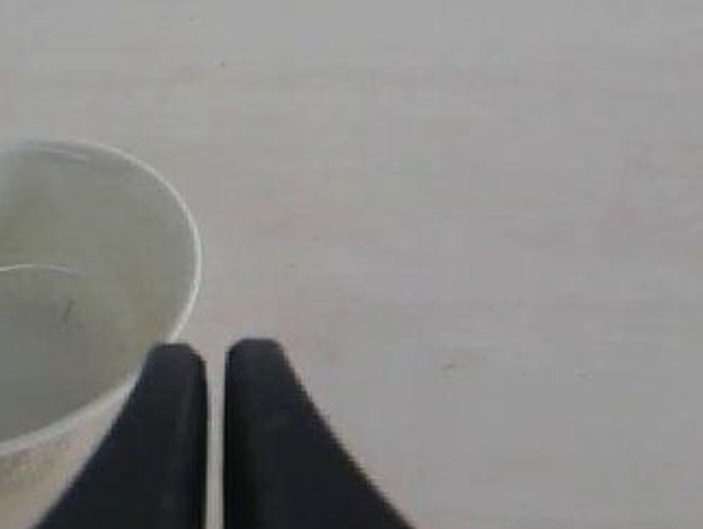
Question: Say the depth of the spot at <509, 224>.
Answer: ~16.0 in

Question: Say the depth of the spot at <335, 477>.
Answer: ~3.5 in

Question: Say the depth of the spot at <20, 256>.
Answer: ~14.0 in

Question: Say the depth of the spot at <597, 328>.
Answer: ~14.6 in

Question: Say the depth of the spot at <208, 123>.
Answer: ~17.7 in

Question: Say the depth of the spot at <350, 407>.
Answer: ~13.4 in

